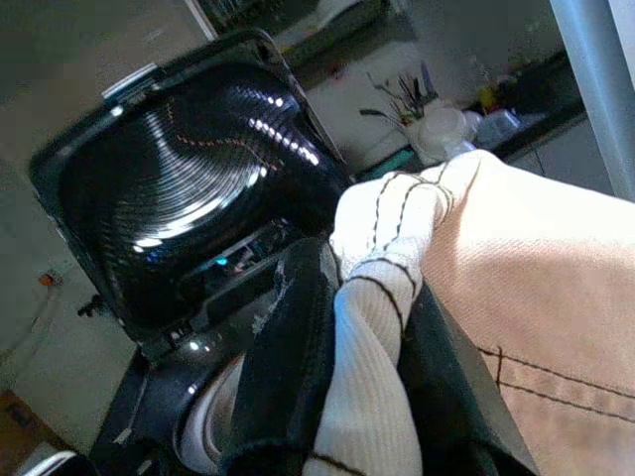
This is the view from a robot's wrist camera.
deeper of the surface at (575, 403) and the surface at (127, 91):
the surface at (127, 91)
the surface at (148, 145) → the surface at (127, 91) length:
10.2 centimetres
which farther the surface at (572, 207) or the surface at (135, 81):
the surface at (135, 81)
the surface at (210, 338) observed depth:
79.1 centimetres
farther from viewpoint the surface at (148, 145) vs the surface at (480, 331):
the surface at (148, 145)
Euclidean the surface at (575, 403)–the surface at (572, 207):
5.2 centimetres
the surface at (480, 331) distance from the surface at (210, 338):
75.9 centimetres
